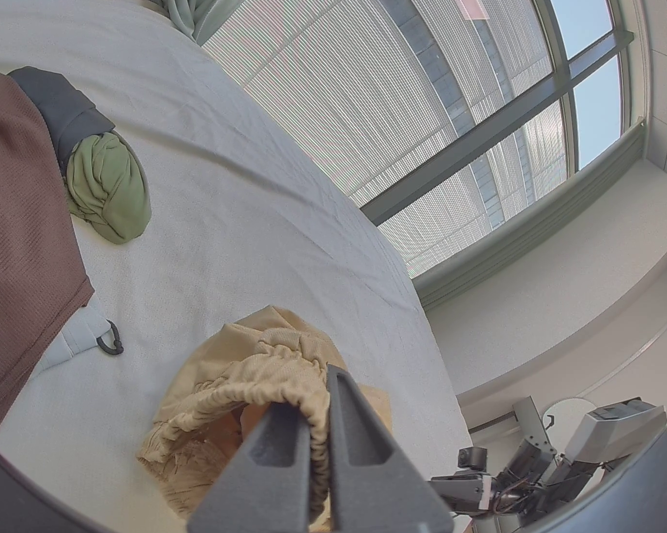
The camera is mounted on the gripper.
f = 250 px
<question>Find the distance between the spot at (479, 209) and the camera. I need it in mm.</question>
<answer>1662</answer>
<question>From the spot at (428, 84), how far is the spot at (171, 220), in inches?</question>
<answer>54.3</answer>
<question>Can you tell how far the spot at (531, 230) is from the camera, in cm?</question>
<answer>170.0</answer>
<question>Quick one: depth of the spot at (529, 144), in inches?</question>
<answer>52.4</answer>
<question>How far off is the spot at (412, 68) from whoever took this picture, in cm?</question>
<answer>99.8</answer>
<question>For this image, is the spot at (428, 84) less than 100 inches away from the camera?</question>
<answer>yes</answer>
